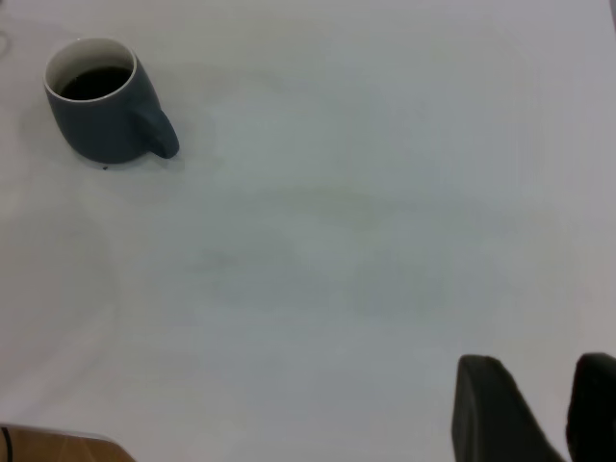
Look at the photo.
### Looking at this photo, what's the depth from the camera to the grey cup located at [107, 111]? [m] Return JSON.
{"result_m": 0.521}

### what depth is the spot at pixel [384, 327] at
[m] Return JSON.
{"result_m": 0.497}

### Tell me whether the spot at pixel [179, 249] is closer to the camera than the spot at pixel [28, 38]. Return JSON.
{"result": true}

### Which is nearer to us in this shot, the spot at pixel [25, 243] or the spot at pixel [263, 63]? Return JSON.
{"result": "spot at pixel [25, 243]"}

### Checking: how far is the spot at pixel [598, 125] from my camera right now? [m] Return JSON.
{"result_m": 0.610}

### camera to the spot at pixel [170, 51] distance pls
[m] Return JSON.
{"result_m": 0.653}

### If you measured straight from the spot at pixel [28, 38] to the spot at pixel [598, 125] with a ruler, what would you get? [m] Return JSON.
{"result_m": 0.622}

